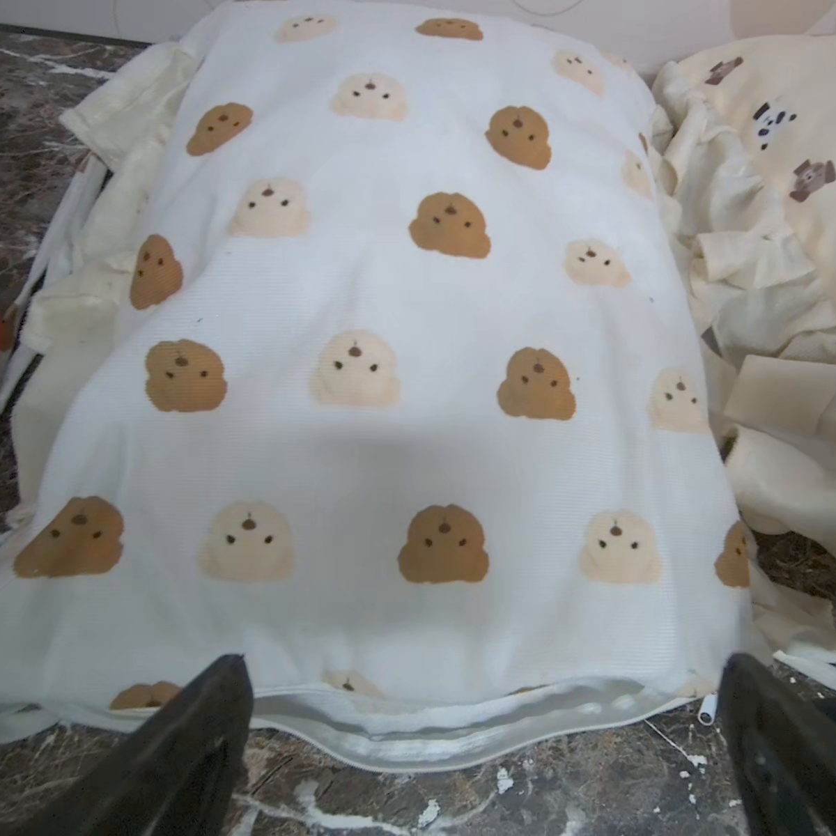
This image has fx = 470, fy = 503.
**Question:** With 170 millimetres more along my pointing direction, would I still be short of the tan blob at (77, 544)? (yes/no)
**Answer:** no

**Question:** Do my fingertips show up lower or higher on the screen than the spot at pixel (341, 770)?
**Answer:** higher

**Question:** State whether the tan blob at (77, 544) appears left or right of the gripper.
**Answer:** left

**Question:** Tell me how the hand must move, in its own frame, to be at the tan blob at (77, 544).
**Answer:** left by 175 millimetres; down by 49 millimetres; forward by 94 millimetres

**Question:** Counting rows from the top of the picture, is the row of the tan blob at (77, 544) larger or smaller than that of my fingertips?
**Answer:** smaller

